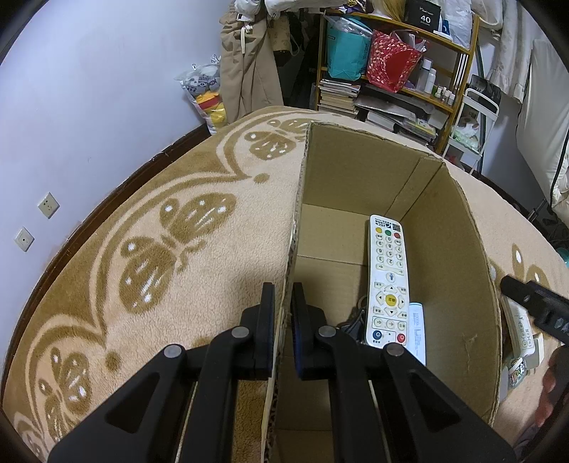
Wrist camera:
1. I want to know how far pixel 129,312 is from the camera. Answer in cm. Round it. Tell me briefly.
In camera coordinates, pixel 129,312 has a depth of 19cm.
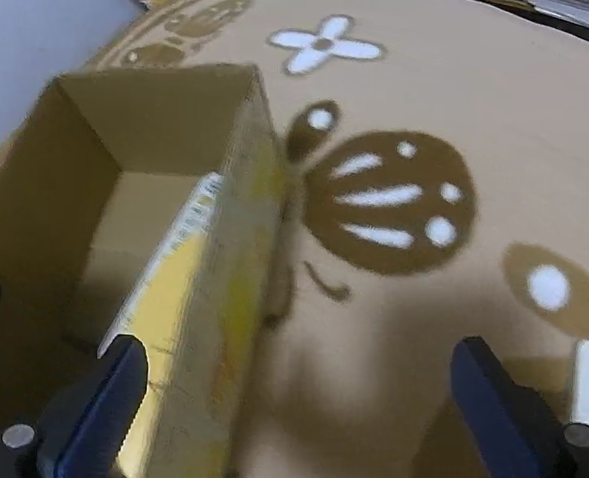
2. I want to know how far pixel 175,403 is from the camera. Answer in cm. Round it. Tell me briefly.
In camera coordinates, pixel 175,403 has a depth of 16cm.
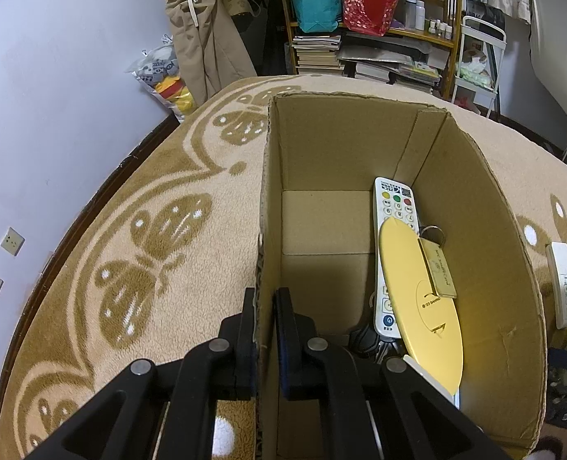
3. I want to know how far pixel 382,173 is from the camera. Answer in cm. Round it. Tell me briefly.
In camera coordinates, pixel 382,173 has a depth of 22cm.
